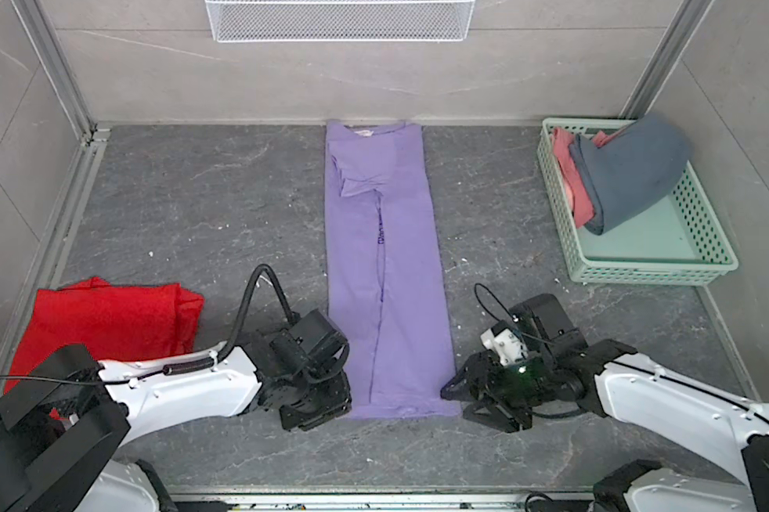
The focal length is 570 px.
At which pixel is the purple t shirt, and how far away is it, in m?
(391, 314), 0.941 m
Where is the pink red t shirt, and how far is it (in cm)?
(582, 200), 101.5 cm
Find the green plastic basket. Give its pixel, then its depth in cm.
(682, 238), 104.4 cm
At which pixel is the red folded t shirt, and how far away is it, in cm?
(158, 322), 89.8 cm
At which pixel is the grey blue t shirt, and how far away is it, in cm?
(633, 172), 101.4 cm
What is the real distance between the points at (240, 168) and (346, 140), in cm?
22.5
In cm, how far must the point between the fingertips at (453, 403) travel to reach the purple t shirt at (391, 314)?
16.7
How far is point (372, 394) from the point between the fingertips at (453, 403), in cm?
12.0
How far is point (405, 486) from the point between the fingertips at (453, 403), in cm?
13.3
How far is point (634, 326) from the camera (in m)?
0.94
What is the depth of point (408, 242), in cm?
103.2
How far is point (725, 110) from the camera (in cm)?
99.6
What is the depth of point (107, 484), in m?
0.54
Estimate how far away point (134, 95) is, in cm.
120.2
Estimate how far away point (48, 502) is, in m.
0.43
